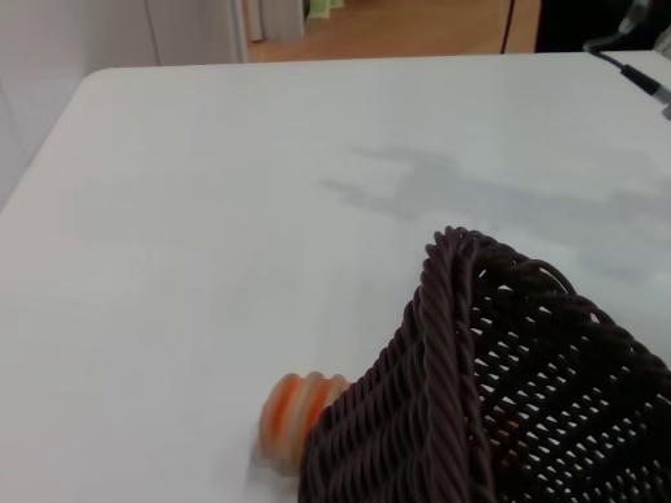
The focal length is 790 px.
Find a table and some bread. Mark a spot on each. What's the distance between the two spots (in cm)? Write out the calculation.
Table: pixel (244, 196), depth ≈ 71.4 cm
Bread: pixel (293, 415), depth ≈ 46.6 cm
Offset across the image ≈ 17.0 cm
Depth offset = 71.4 - 46.6 = 24.8 cm
Straight-line distance = √(offset across the image² + depth offset²) = √(17.0² + 24.8²) = 30.1 cm
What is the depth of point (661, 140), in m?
0.702
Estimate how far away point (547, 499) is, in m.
0.440
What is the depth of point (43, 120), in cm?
78.4
